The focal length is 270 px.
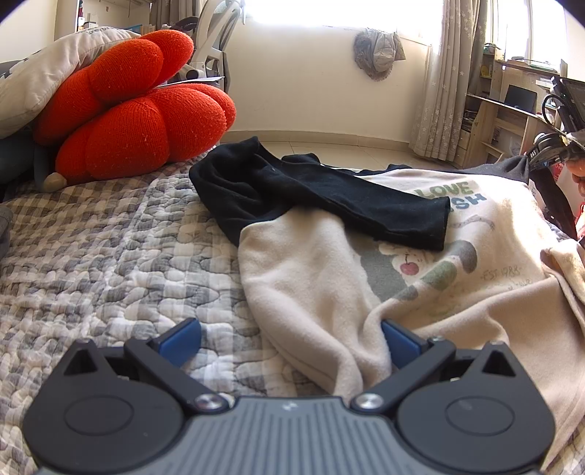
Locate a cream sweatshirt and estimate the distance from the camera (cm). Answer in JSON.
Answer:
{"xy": [457, 263], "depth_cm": 16.3}

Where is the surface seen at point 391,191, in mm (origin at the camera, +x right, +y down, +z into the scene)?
(104, -66, 257)

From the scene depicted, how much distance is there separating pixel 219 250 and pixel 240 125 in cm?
211.2

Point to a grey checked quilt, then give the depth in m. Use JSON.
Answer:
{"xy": [102, 256], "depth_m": 0.209}

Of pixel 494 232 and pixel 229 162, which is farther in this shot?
pixel 229 162

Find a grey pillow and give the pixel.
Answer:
(47, 73)

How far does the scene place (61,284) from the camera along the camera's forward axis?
174 mm

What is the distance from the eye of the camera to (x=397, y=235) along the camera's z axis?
212 millimetres

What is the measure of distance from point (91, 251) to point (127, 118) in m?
0.213

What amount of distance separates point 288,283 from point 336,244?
0.046 meters

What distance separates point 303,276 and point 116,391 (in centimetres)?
13.6

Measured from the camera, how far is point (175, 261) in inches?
7.66

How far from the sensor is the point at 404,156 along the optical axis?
2.043 meters

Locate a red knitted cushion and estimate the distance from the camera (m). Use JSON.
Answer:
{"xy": [135, 121], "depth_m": 0.303}

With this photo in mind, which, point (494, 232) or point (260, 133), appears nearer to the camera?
point (494, 232)

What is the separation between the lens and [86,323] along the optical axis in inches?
5.59

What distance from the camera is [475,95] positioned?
5.134ft

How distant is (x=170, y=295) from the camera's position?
16.6 centimetres

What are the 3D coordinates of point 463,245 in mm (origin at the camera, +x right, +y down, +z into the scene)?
(134, -9, 178)

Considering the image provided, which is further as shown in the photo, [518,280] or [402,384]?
[518,280]

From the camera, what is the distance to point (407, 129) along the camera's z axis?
2.084 metres
